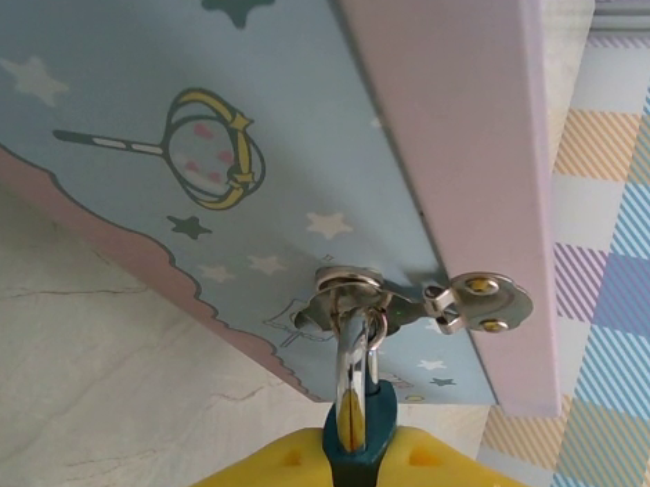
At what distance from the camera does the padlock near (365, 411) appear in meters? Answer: 0.081 metres
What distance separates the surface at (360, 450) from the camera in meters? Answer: 0.078 metres
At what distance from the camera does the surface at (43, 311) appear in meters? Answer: 0.133 metres
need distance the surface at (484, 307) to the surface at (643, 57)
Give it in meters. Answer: 0.724 metres
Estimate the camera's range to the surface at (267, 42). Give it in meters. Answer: 0.056 metres
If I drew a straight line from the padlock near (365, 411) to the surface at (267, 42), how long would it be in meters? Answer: 0.054 metres
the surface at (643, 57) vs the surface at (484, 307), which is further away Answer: the surface at (643, 57)
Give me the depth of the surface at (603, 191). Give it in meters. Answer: 0.650 metres
